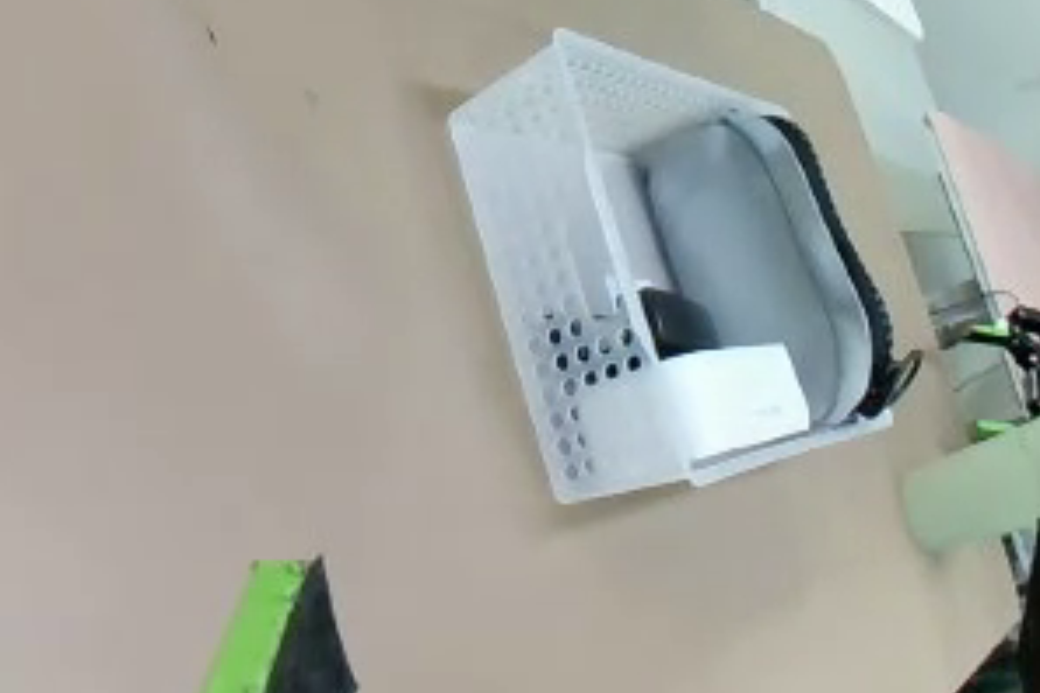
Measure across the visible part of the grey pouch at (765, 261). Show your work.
True span ~ 18.7 cm
Opposite edges: (698, 126), (845, 420)
Span in the image = sqrt((845 - 698)**2 + (420 - 126)**2) = 329 px
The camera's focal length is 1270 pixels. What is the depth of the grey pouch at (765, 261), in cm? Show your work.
Distance = focal length * true span / span in the image = 1270 * 18.7 / 329 = 72.2 cm
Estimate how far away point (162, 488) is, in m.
0.38
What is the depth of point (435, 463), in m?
0.50
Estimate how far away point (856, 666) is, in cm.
76.0
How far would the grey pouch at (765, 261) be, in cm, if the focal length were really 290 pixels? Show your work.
Distance = focal length * true span / span in the image = 290 * 18.7 / 329 = 16.5 cm
